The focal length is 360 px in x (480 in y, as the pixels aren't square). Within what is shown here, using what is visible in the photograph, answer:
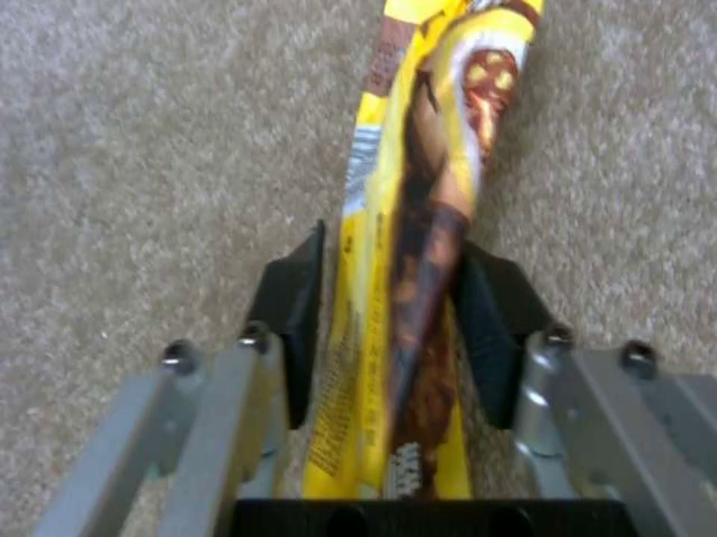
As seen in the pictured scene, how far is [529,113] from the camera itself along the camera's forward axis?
0.15 meters

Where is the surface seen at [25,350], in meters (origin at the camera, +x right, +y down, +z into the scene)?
(-0.127, 0.024, 0.136)

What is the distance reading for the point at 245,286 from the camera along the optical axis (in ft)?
0.45

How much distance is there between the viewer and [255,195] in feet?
0.47

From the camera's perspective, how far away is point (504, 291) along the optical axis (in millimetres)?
95

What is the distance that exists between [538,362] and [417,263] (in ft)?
0.12

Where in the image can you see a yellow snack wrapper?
(417, 186)

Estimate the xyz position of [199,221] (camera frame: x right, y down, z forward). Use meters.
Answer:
(-0.063, -0.013, 0.143)

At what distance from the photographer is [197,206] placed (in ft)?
0.47

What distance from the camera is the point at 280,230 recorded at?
0.464 feet

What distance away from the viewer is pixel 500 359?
0.09 m

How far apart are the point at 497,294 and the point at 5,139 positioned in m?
0.20

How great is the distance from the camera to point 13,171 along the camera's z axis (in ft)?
0.49

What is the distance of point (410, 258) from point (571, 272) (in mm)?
74

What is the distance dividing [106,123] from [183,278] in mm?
65
